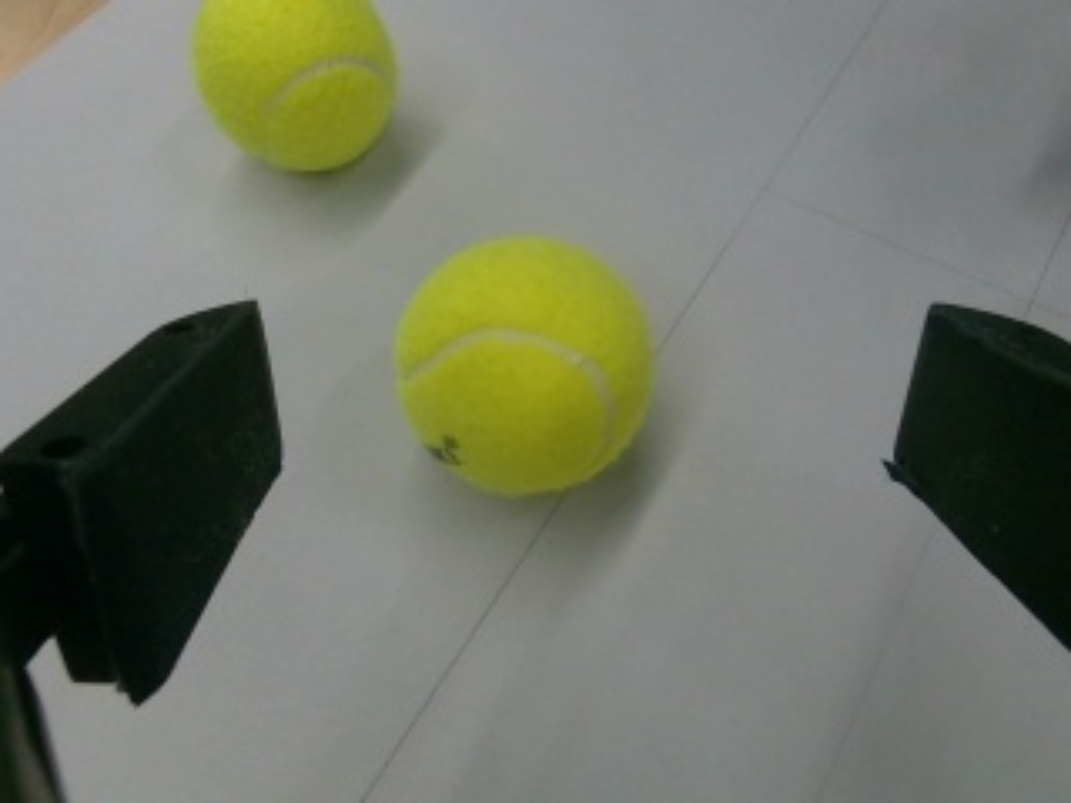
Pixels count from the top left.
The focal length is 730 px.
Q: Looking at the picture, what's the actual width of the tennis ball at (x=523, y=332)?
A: 2.4 in
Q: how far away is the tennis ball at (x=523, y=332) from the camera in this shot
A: 6.3 in
